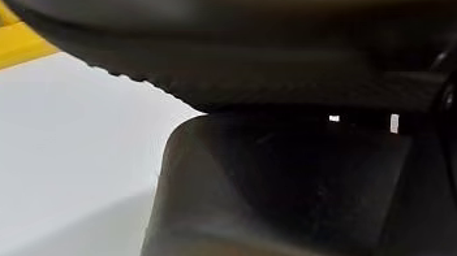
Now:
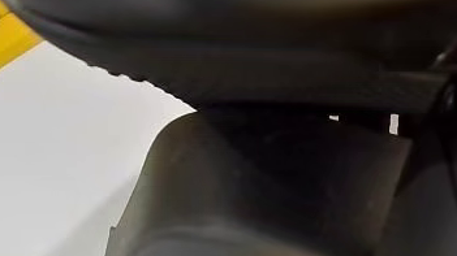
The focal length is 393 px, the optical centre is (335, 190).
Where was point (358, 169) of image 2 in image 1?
moved
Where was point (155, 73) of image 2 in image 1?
on the gripper
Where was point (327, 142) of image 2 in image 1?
moved
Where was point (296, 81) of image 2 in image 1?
on the gripper
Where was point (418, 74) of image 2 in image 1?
on the gripper
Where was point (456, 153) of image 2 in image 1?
on the gripper
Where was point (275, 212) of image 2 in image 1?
moved
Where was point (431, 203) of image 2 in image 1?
on the gripper
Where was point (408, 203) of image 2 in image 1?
on the gripper
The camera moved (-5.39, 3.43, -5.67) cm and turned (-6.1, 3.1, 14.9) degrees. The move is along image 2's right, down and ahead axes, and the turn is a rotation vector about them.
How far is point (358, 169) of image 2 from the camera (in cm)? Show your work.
Match in image 1: it moved, so can't triangulate
Depth by eye ≈ 8.7 cm
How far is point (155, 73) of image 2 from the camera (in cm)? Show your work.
Match in image 1: it moves with the camera, so can't triangulate
Depth by eye ≈ 6.6 cm
